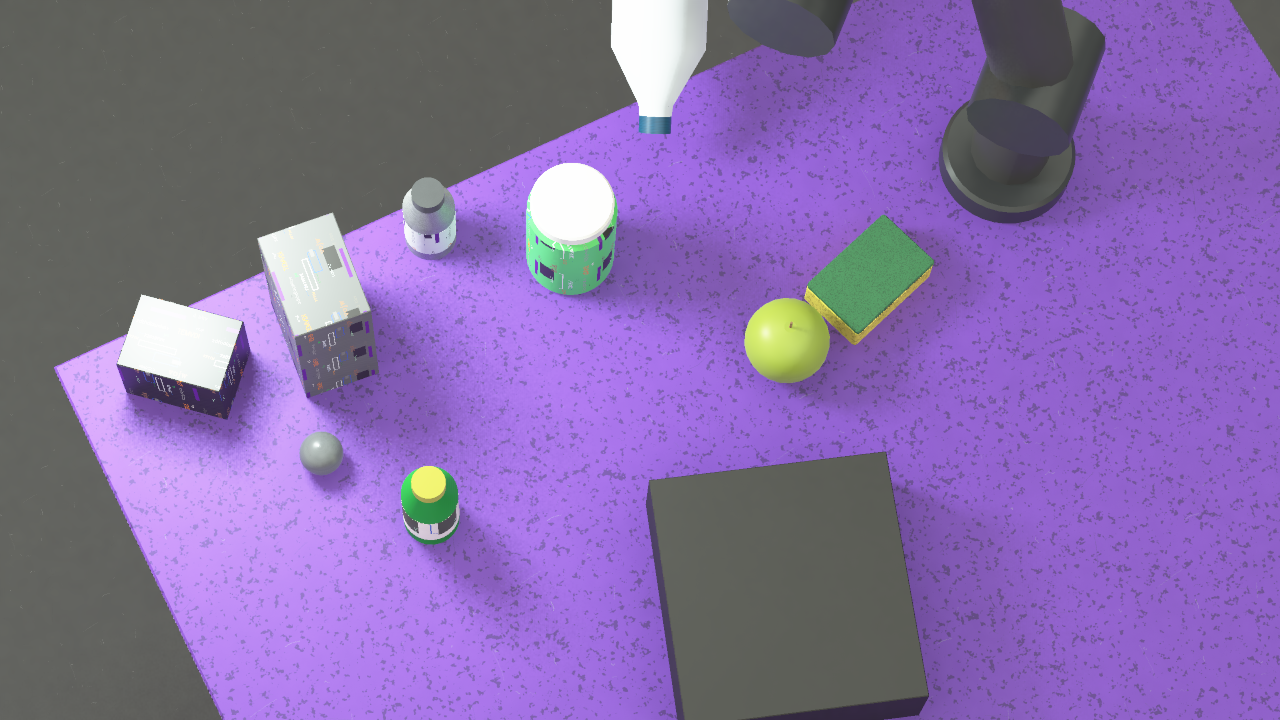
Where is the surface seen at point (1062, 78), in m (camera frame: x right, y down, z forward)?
(0.371, -0.247, 2.635)

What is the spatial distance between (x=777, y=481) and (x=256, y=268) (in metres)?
1.189

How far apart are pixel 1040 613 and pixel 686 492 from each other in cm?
34.3

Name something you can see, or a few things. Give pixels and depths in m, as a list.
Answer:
- ball (321,453): 2.696 m
- box (319,304): 2.614 m

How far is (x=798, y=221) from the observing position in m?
2.833

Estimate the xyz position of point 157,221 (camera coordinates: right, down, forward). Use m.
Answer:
(-0.593, -0.170, 3.690)

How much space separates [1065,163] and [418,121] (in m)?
1.151

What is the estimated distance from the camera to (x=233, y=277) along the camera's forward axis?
3.669 meters

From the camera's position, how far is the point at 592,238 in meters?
2.684

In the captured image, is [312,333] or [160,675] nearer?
[312,333]

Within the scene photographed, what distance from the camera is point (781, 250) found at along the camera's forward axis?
9.259 ft

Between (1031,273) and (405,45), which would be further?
(405,45)

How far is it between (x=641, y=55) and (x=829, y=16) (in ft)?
0.989

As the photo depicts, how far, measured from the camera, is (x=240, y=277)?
3.669 meters

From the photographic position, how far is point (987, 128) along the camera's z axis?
268.9cm

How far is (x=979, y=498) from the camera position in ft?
9.010

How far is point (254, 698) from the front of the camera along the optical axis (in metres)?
2.657

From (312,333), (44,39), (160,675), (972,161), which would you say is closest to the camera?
(312,333)
